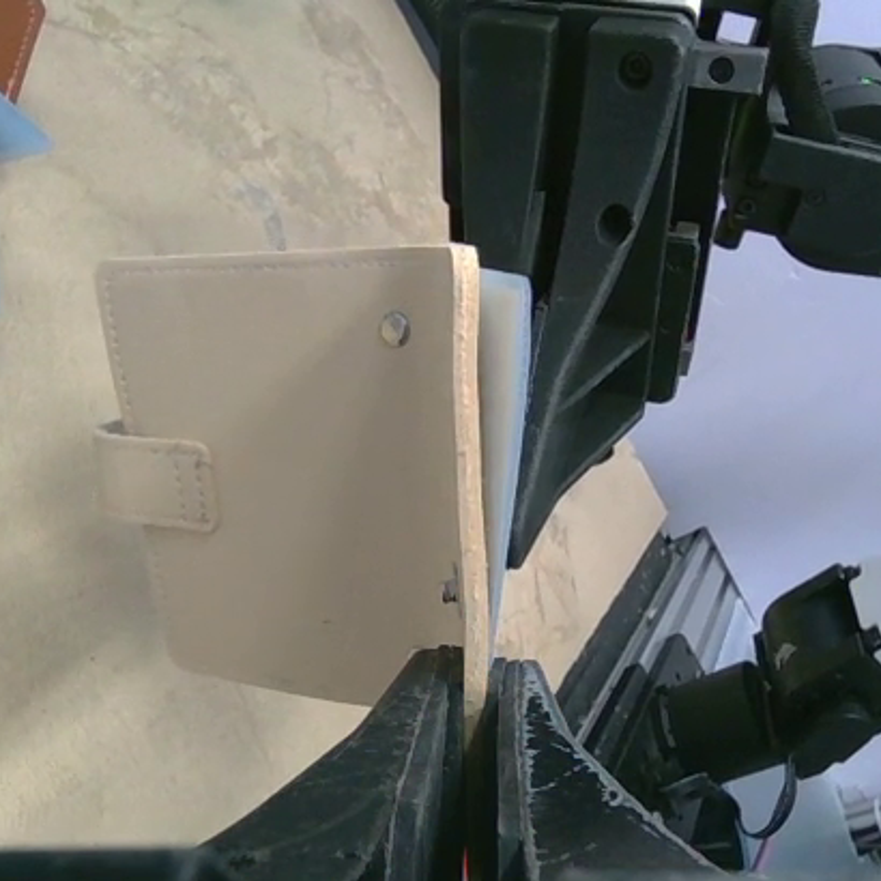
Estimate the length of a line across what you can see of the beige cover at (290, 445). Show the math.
True span ≈ 8.4 cm
Edges: (284, 255), (300, 693)
Span in the image = √((300 − 284)² + (693 − 255)²) = 438 px
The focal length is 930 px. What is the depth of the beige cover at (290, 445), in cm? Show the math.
Depth = focal length × true span ÷ span in the image = 930 × 8.4 ÷ 438 = 17.8 cm
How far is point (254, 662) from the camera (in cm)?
18.8
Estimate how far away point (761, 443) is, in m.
0.786
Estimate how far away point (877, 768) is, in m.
0.836
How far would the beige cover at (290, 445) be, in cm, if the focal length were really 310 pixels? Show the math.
Depth = focal length × true span ÷ span in the image = 310 × 8.4 ÷ 438 = 5.9 cm
